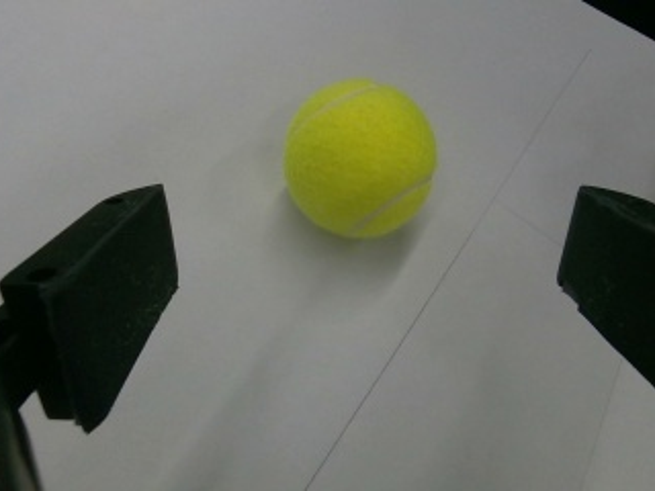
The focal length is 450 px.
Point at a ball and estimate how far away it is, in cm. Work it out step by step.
Pixel: (363, 158)
Endpoints: (337, 235), (380, 85)
Apparent size = √((380 - 337)² + (235 - 85)²) = 156 px
Actual size ≈ 6.2 cm
Depth = focal length × actual size / apparent size = 450 × 6.2 / 156 = 17.9 cm
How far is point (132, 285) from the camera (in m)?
0.081
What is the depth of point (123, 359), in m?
0.078
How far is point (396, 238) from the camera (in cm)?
21.8
